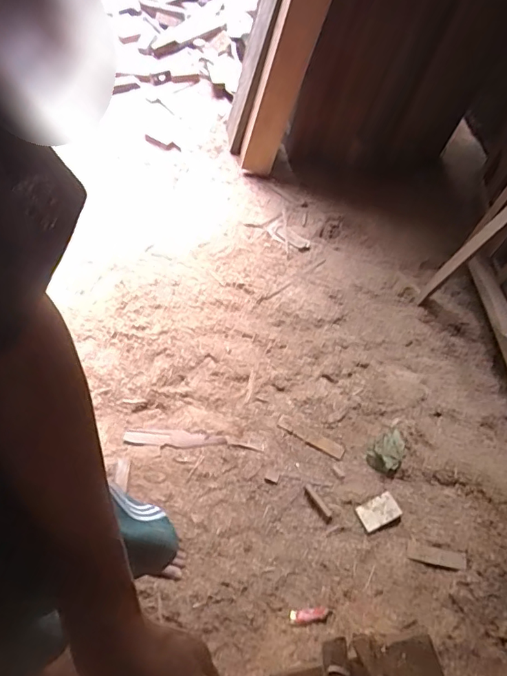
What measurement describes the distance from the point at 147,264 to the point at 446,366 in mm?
925

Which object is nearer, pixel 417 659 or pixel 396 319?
pixel 417 659

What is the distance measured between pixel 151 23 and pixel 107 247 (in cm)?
98.5

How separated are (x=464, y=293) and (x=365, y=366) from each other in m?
0.348

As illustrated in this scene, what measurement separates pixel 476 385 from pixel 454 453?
0.197 metres

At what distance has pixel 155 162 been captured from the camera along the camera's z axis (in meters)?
1.655

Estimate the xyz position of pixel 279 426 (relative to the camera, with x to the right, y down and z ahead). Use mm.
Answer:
(69, 235, 1276)

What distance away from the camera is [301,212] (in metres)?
1.554

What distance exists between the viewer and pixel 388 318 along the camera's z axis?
1391 mm

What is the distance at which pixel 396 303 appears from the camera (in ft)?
4.613

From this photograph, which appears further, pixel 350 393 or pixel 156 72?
pixel 156 72

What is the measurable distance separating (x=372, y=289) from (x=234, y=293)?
0.412 metres

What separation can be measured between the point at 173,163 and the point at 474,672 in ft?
5.230

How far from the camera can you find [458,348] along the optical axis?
132.9 cm

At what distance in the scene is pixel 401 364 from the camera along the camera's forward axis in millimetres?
1337

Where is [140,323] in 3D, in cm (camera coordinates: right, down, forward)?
(-32.9, -4.2, 140.9)

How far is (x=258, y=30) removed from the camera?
1.536 metres

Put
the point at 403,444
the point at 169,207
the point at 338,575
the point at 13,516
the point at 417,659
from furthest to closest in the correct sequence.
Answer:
the point at 169,207 → the point at 403,444 → the point at 338,575 → the point at 417,659 → the point at 13,516

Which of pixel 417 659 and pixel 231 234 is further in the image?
pixel 231 234

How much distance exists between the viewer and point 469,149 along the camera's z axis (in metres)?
1.473

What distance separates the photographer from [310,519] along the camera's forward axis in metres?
1.146

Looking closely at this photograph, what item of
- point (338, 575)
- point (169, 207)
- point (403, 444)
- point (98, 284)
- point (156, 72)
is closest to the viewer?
point (338, 575)

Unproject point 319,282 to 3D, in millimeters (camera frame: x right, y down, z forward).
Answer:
(196, -167, 1446)
